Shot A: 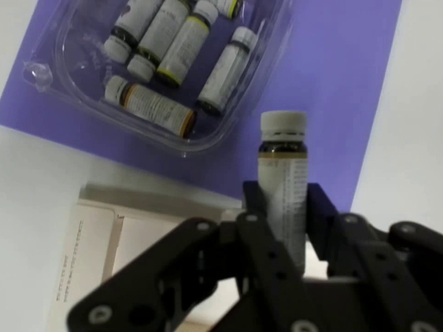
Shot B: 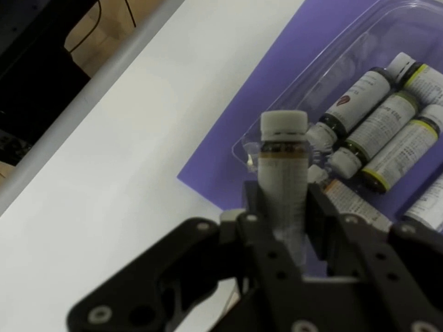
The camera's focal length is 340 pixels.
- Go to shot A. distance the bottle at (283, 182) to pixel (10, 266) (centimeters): 25.8
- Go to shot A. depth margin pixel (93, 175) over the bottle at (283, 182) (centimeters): 14.5
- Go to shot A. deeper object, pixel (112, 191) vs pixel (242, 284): pixel (112, 191)
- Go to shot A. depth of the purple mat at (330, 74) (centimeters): 32.3
